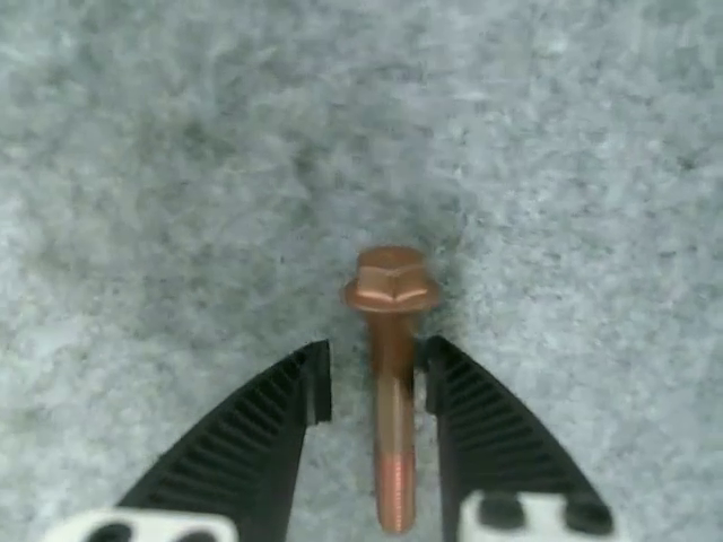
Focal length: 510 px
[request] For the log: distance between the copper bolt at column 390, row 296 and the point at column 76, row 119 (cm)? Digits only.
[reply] 7.9
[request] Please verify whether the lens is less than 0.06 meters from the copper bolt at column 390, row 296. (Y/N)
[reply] N
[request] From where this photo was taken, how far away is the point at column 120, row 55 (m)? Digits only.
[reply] 0.108
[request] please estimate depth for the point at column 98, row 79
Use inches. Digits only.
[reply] 4.3
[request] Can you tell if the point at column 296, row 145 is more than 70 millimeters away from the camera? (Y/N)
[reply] Y
